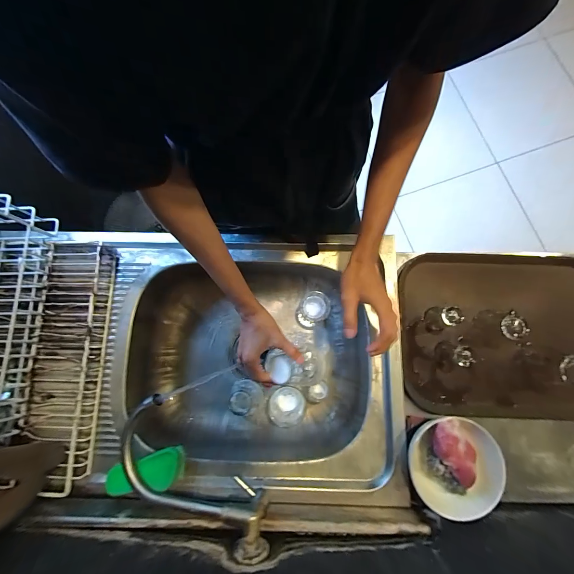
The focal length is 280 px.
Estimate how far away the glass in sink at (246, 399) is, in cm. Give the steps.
Edge pixels: (245, 378), (245, 416)
True size ~ 8.1 cm
Apparent size = 416 - 378 = 38 px
Distance = focal length * true size / apparent size = 280 * 8.1 / 38 = 59.7 cm
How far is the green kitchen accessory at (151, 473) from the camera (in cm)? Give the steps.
Edge pixels: (104, 489), (185, 461)
True size ~ 14.1 cm
Apparent size = sqrt((185 - 104)**2 + (489 - 461)**2) = 86 px
Distance = focal length * true size / apparent size = 280 * 14.1 / 86 = 45.9 cm
